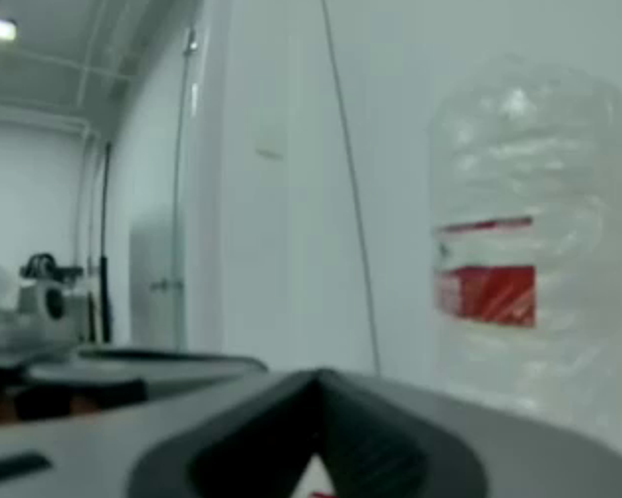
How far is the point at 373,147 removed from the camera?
23.70 inches

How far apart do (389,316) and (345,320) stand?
0.364 ft

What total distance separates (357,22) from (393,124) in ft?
1.03

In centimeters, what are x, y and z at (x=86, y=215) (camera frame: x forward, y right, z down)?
(334.3, -293.9, -40.3)

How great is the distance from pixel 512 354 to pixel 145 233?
2.14 metres

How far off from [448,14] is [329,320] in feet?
2.32

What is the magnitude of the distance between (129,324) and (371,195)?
2468 mm

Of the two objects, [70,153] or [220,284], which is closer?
[220,284]

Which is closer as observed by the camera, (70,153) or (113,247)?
(113,247)

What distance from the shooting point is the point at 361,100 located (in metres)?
0.62

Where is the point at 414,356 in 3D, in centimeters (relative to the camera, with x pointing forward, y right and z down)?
(53.6, 19.6, 20.4)

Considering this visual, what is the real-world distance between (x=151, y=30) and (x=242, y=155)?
290.6 cm

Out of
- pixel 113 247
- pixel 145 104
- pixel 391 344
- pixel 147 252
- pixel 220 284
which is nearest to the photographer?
pixel 391 344

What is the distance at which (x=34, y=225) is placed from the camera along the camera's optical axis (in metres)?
2.93

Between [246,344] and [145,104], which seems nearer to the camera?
[246,344]

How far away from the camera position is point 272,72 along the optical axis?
77.1 cm

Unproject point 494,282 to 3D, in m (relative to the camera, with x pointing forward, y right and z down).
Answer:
(0.245, 0.165, 0.032)

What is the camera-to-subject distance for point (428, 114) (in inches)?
20.22

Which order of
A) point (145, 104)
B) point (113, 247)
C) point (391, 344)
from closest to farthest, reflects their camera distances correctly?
point (391, 344) → point (145, 104) → point (113, 247)

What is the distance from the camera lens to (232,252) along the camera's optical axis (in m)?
0.69

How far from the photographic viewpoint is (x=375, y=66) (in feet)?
1.94

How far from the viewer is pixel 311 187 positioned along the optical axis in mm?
728

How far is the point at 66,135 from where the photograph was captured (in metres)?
3.16
